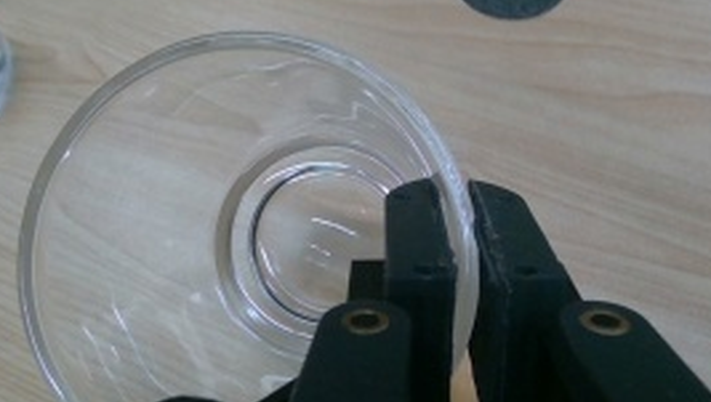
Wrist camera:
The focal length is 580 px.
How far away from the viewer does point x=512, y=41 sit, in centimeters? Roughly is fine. 22 centimeters.
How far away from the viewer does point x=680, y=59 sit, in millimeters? 212 millimeters.
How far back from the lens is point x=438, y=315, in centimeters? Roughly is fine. 8 centimeters.
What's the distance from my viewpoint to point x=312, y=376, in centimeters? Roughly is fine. 6 centimeters.
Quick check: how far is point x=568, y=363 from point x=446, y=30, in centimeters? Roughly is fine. 18 centimeters.
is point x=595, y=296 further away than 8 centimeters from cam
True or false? True.
